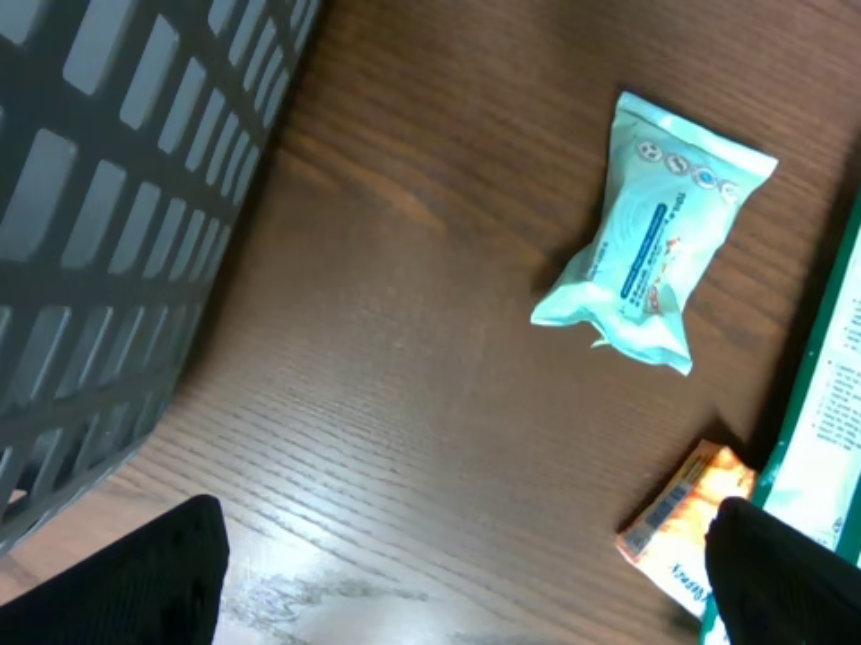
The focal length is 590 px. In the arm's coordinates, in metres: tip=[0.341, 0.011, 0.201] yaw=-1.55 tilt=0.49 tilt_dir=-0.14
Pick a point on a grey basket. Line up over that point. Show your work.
Grey basket: at (81, 110)
Where the gripper would land: (424, 399)
Error right in the picture ≈ -0.074 m
Error up in the picture ≈ 0.076 m
Picture right, in the arm's axes = (cos(yaw), sin(yaw)) = (cos(-1.55), sin(-1.55)) = (0.021, -1.000)
Picture up, in the arm's axes = (-sin(yaw), cos(yaw)) = (1.000, 0.021)
Move = error right × picture right + error up × picture up = -0.074 × (0.021, -1.000) + 0.076 × (1.000, 0.021) = (0.074, 0.076) m
Goal = tip + move = (0.341, 0.011) + (0.074, 0.076) = (0.415, 0.087) m
Distance to move = √(0.074² + 0.076²) = 0.106 m
Lined up before moving (within 0.02 m)? 0.106 ≥ 0.02, so no
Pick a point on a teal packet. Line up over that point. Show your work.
Teal packet: at (686, 176)
Where the gripper would land: (424, 399)
Error right in the picture ≈ 0.125 m
Error up in the picture ≈ 0.111 m
Picture right, in the arm's axes = (cos(yaw), sin(yaw)) = (cos(-1.55), sin(-1.55)) = (0.021, -1.000)
Picture up, in the arm's axes = (-sin(yaw), cos(yaw)) = (1.000, 0.021)
Move = error right × picture right + error up × picture up = 0.125 × (0.021, -1.000) + 0.111 × (1.000, 0.021) = (0.114, -0.123) m
Goal = tip + move = (0.341, 0.011) + (0.114, -0.123) = (0.455, -0.112) m
Distance to move = √(0.114² + (-0.123)²) = 0.168 m
Lined up before moving (within 0.02 m)? 0.168 ≥ 0.02, so no
